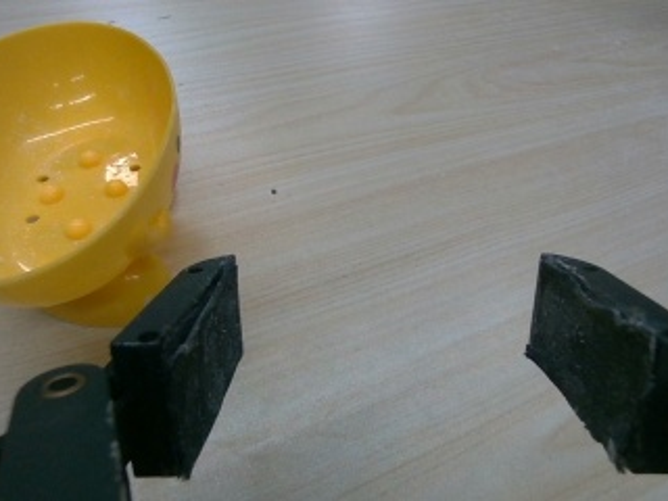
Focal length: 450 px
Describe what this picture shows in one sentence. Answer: A yellow footed bowl with small holes and raised bumps inside sits on a light wood-grain surface, with two dark gripper fingers in the foreground.
Compare the spot at pixel (372, 117) with the yellow bowl at (40, 170): which one is closer to the camera? Answer: yellow bowl at (40, 170)
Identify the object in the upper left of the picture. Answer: It is a yellow bowl on a footed base.
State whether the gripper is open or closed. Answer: Open
What is the direct line distance between the spot at pixel (222, 138) and the yellow bowl at (40, 170), in cm? Number only. Answer: 8.2
